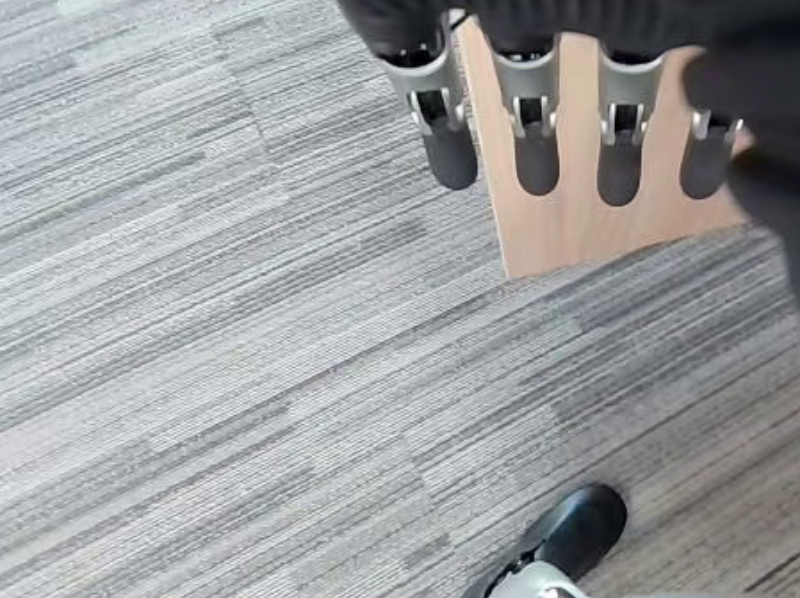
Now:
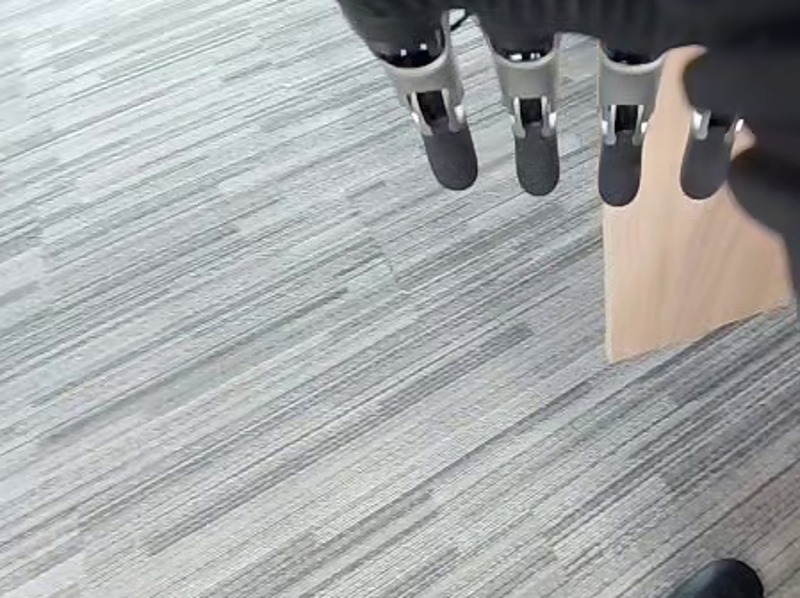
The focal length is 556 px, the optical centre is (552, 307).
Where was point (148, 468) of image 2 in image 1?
out of view
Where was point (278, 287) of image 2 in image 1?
[121, 143]
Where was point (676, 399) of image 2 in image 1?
[581, 324]
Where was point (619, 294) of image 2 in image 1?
[505, 202]
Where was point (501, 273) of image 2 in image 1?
[397, 154]
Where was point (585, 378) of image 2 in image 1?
[482, 291]
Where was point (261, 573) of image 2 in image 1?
[86, 479]
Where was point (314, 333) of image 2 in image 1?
[160, 206]
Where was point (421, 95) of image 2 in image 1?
on the gripper
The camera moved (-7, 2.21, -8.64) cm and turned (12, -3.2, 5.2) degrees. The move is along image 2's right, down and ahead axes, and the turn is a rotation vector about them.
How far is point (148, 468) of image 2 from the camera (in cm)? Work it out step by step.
Match in image 1: out of view, so can't triangulate
Depth: about 58.0 cm
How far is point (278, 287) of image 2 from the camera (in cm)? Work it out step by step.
Match in image 1: (121, 143)
Lens distortion: small
Corrected for the turn = (121, 143) rotated by (-12, 3.2, -5.2) degrees = (174, 303)
Parallax in x = 174 - 278 = -104 px
Pixels from centre = 174 - 552 = -378 px
Depth = (focal length * move right - pixels from centre * move ahead) / parallax = (556 * (-7) - (-378) * (-8.64)) / (-104) = (-3892 - 3265.92) / (-104) = -7157.92 / (-104) = 68.8 cm
